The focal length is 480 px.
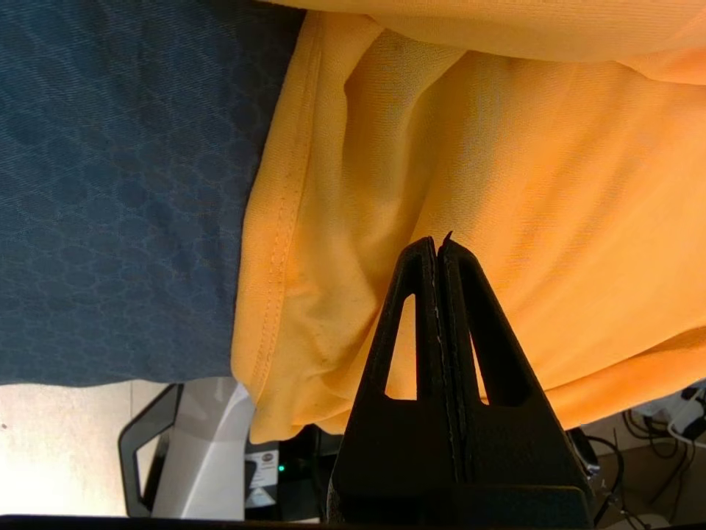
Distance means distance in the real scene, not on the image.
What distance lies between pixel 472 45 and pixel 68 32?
83mm

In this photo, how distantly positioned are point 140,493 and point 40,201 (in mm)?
583

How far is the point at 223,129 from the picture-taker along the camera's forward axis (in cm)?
11.9

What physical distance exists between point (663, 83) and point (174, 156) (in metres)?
0.134

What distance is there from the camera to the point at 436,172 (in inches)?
5.14

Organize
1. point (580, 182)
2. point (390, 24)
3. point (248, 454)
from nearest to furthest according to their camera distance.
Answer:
1. point (390, 24)
2. point (580, 182)
3. point (248, 454)

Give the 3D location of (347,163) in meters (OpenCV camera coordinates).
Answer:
(-0.001, -0.026, 0.127)

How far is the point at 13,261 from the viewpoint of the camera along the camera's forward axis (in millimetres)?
125

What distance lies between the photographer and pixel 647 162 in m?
0.141

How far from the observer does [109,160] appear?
4.59 inches

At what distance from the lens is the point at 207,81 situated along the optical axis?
0.371 ft

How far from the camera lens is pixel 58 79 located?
0.349 feet

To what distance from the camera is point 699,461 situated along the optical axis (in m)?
1.209

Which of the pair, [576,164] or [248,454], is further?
[248,454]

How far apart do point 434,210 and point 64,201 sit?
0.092 metres

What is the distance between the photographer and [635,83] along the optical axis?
0.422 feet

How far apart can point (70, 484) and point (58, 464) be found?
5.1 cm

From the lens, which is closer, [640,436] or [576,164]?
[576,164]

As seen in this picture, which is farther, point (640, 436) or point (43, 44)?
point (640, 436)

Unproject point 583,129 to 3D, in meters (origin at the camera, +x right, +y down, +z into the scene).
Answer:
(0.067, -0.039, 0.134)

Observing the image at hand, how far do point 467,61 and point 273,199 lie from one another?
0.060 m

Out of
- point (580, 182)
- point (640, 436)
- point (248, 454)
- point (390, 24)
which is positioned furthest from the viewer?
point (640, 436)

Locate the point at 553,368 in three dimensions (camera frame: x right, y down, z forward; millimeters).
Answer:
(84, 44, 194)
